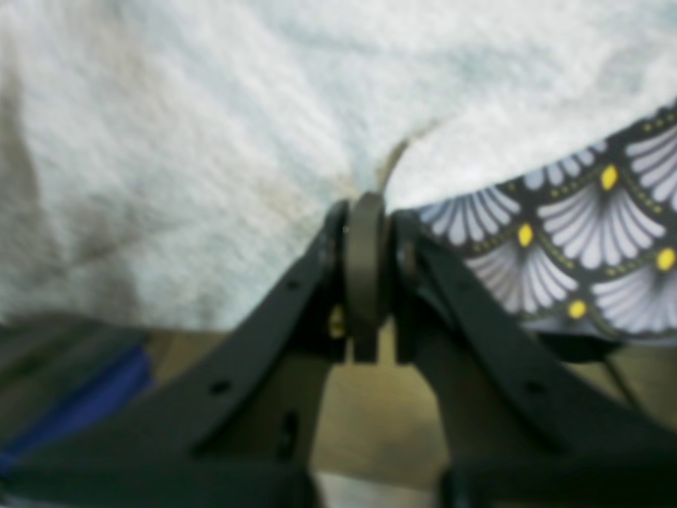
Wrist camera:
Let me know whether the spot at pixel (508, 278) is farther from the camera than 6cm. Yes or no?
Yes.
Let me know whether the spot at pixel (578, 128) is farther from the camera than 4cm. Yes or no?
Yes.
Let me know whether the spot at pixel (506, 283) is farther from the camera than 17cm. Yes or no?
No.
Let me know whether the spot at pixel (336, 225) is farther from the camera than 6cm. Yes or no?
Yes.
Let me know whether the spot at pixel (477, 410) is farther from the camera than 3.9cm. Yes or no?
Yes.
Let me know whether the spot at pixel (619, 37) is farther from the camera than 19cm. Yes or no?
No.
